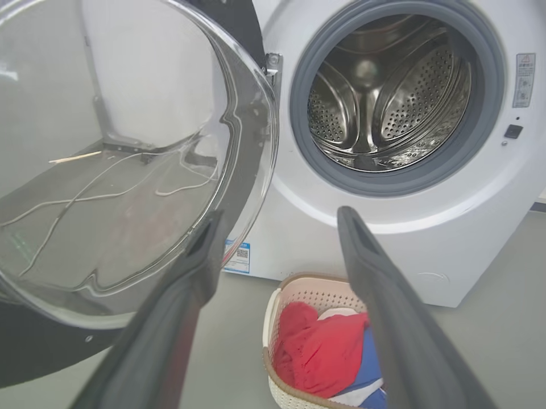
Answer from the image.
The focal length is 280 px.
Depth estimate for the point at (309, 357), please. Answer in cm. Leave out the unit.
48.3
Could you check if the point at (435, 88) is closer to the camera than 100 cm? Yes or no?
yes
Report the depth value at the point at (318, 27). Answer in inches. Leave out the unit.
15.8
